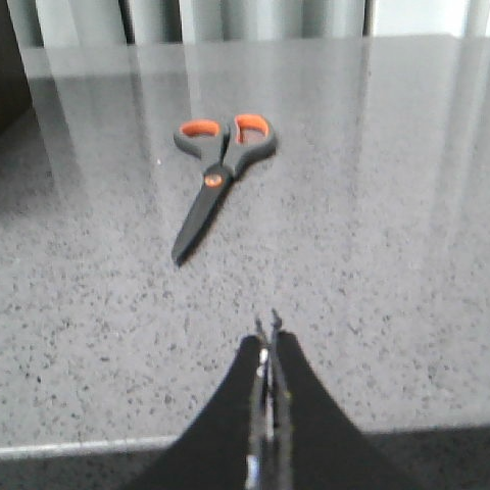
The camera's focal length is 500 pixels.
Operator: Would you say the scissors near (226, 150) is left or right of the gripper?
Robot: left
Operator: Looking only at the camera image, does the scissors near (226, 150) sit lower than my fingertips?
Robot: no
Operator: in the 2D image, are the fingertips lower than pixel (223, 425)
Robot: no
